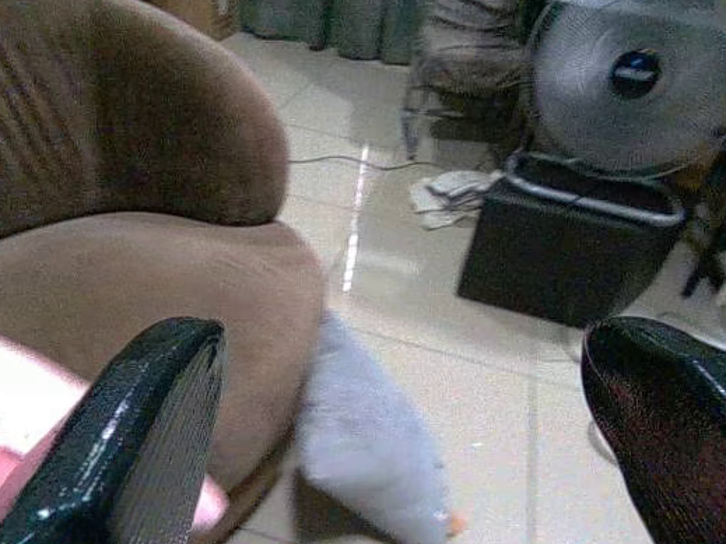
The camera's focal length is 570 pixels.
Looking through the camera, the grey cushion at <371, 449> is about 0.754 meters away.
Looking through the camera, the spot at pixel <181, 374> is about 0.076 meters away.
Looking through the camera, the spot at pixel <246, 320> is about 0.782 meters away.
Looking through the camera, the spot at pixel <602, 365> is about 0.096 meters away.
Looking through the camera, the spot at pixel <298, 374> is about 0.797 meters away.
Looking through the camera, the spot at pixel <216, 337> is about 0.094 meters away.
